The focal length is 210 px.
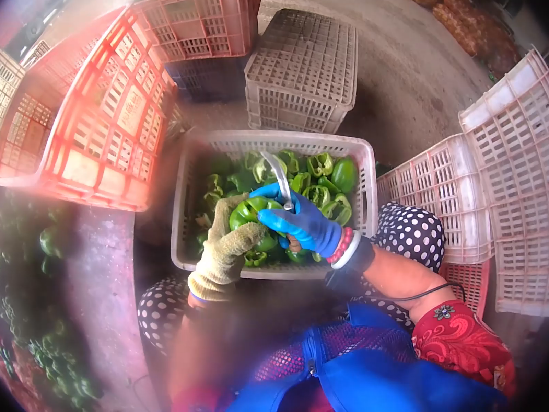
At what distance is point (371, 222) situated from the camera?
49.9cm

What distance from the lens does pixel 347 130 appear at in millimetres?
892

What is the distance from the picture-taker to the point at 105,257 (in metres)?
0.382

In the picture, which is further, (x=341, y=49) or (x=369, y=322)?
(x=341, y=49)

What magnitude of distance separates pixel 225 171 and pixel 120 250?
1.177 feet

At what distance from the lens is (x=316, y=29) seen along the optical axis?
0.580 meters

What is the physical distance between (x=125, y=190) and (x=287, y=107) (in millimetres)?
519

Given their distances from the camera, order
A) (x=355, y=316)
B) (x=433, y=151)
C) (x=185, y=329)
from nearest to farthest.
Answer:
(x=185, y=329)
(x=355, y=316)
(x=433, y=151)

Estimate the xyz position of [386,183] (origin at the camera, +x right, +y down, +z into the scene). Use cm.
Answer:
(39.4, -7.2, 66.4)

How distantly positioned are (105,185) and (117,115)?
0.114 m

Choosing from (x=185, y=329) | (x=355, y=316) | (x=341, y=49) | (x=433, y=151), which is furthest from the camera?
(x=341, y=49)

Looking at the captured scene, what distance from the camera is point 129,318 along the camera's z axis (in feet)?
1.185

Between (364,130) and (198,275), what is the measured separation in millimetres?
887

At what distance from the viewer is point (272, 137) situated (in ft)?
1.680

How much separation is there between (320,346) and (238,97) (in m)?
0.900

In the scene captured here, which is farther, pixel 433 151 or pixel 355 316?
pixel 433 151

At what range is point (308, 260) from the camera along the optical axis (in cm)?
57.0

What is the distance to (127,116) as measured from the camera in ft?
0.928

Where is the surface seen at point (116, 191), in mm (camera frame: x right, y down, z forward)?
(-275, -21, 293)

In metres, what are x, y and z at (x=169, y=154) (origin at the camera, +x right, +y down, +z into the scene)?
(-0.312, -0.151, 0.559)

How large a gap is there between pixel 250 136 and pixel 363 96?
0.694 metres

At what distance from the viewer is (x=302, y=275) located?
47.8cm
